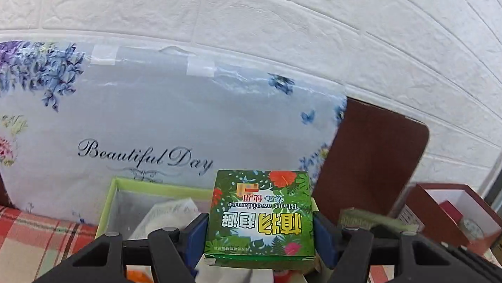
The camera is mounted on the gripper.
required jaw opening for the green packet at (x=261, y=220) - 0.06 m.
